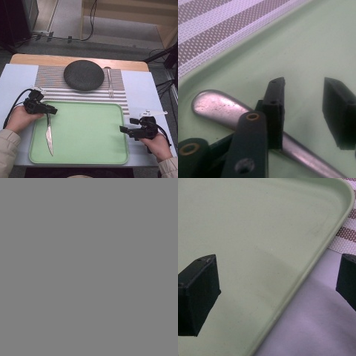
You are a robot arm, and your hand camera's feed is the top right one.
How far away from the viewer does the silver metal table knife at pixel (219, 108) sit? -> 94 millimetres, roughly.
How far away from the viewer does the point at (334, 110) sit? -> 80 millimetres, roughly.
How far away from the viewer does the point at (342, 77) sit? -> 137 millimetres, roughly.
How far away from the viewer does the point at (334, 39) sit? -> 147 millimetres, roughly.
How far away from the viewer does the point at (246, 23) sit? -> 126 millimetres, roughly.
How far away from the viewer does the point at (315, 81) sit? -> 126 millimetres, roughly.
